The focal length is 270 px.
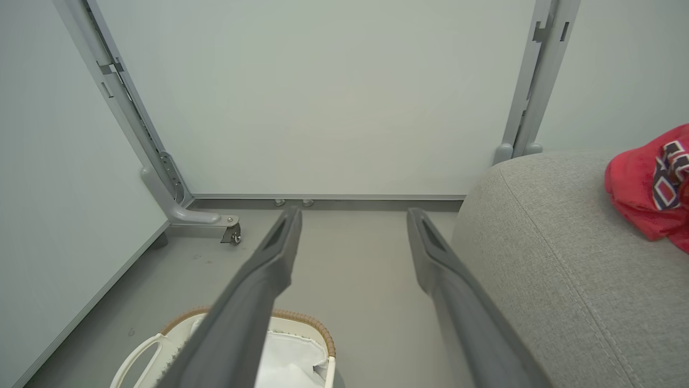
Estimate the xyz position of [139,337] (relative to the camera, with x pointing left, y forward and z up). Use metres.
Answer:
(0.453, 0.564, -0.320)

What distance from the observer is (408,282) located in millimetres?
614

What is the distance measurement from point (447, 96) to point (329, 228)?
474mm

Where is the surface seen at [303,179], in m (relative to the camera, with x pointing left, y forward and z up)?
(0.121, 0.787, 0.039)

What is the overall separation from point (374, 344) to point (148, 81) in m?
0.829

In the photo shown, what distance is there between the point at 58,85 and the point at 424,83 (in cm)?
75.1

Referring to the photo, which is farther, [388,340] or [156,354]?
[388,340]

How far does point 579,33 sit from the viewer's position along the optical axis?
49.7cm

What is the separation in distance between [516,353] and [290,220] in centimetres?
7.5

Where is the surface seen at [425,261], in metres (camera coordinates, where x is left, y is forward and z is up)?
(-0.026, 0.084, -0.022)

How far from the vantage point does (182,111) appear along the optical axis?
706 mm

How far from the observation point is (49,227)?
0.474m

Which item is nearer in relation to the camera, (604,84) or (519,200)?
(519,200)

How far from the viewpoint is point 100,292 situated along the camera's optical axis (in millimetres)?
569

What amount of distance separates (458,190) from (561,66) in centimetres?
35.8

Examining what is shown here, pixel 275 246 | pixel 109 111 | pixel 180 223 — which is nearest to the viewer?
pixel 275 246

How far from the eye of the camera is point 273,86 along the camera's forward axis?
639mm

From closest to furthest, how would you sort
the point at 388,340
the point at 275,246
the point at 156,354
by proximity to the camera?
1. the point at 275,246
2. the point at 156,354
3. the point at 388,340

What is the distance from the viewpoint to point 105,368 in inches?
20.13

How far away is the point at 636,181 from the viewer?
0.230 m

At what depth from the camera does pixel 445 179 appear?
72.5 centimetres

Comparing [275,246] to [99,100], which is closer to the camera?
[275,246]

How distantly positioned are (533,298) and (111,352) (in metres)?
0.783
